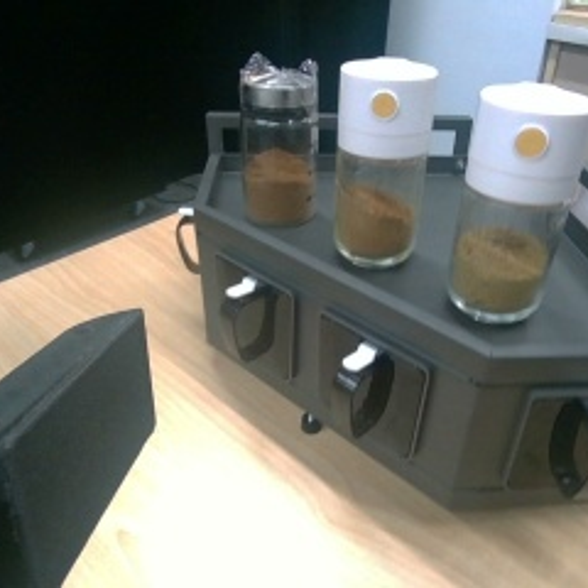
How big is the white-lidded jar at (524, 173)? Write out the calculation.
Real size ≈ 13.8 cm
Edges: (495, 321), (542, 84)
Size in pixels = sqrt((542 - 495)^2 + (321 - 84)^2) = 242 px
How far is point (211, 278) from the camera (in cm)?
44.2
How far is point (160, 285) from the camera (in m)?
0.607
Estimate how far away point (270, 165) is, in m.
0.410
